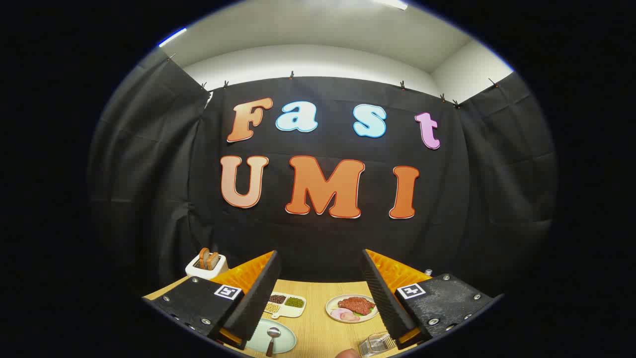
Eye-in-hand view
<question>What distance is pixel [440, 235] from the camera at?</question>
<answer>748 millimeters</answer>
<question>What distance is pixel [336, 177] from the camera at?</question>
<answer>764 millimeters</answer>
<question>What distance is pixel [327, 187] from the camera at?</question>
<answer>760 millimeters</answer>
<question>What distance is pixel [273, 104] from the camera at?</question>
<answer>821 millimeters</answer>
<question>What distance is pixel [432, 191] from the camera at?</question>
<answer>773 millimeters</answer>
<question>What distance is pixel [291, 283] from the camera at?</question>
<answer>630 millimeters</answer>
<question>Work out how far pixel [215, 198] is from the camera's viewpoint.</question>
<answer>775 millimeters</answer>
